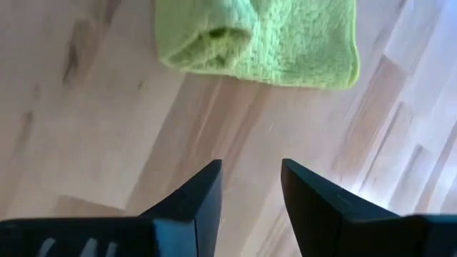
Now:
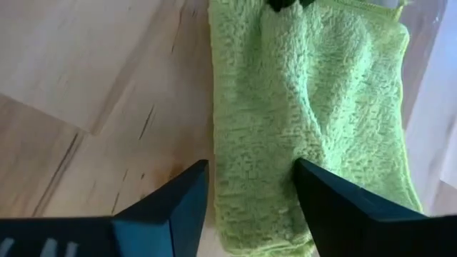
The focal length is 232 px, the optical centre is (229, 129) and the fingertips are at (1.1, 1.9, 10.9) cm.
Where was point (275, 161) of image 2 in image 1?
out of view
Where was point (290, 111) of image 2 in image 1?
out of view
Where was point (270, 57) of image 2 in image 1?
out of view
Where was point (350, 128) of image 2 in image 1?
out of view
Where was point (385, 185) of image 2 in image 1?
[331, 38]
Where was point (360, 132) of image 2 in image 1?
out of view
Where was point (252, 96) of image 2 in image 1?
out of view
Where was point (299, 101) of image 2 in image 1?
out of view
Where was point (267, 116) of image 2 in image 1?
out of view
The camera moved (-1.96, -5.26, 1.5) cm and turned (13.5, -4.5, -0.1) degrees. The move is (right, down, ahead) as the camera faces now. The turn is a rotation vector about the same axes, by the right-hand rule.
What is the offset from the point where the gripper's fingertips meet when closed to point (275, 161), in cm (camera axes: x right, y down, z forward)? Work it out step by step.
In image 1: out of view, so can't triangulate
Depth ≈ 10.7 cm
Right of the camera = (x − centre x) × depth / focal length = (275 − 229) × 10.7 / 232 = 2.1 cm
Down from the camera = (y − centre y) × depth / focal length = (161 − 129) × 10.7 / 232 = 1.5 cm
From the fingertips = (right, down, depth) − fingertips = (2.1, 1.5, 10.7) − (1.1, 1.9, 10.9) = (1.0, -0.4, -0.2) cm
Between the fingers? yes
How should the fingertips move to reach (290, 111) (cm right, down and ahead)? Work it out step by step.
In image 1: out of view, so can't triangulate
Depth ≈ 11.0 cm
Right of the camera = (x − centre x) × depth / focal length = (290 − 229) × 11.0 / 232 = 2.9 cm
Down from the camera = (y − centre y) × depth / focal length = (111 − 129) × 11.0 / 232 = -0.9 cm
From the fingertips = (right, down, depth) − fingertips = (2.9, -0.9, 11.0) − (1.1, 1.9, 10.9) = (1.8, -2.8, 0.1) cm
Between the fingers? no
